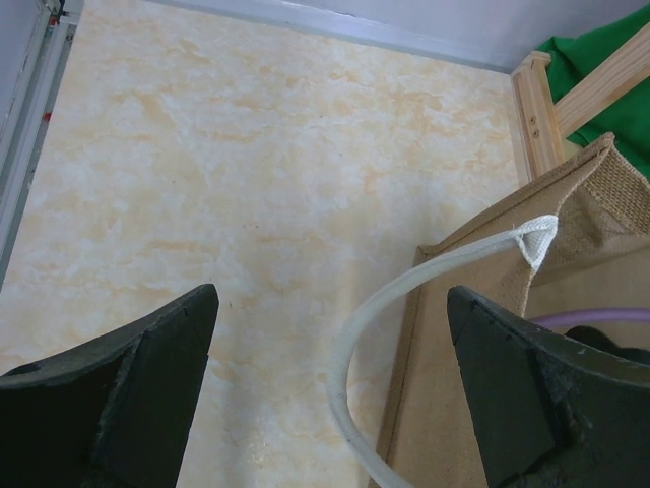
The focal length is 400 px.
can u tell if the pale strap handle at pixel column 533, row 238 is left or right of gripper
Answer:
right
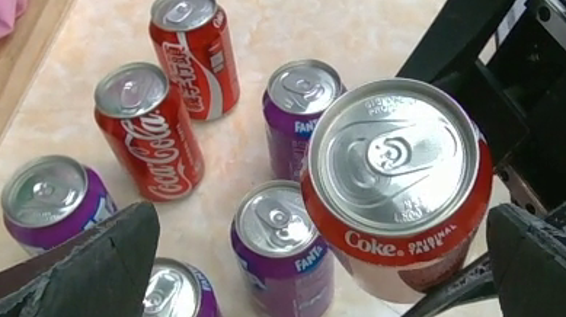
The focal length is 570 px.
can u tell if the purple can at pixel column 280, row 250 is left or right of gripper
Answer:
left
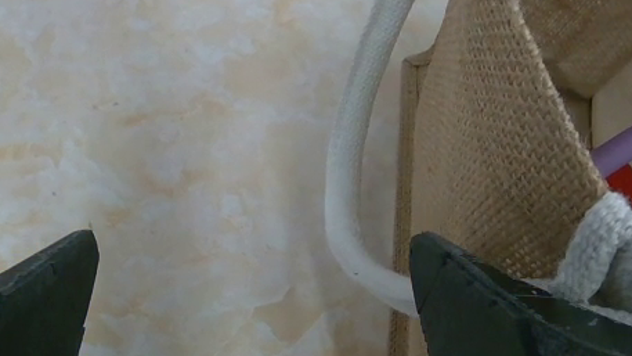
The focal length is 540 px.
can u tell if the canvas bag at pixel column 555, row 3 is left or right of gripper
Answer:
right
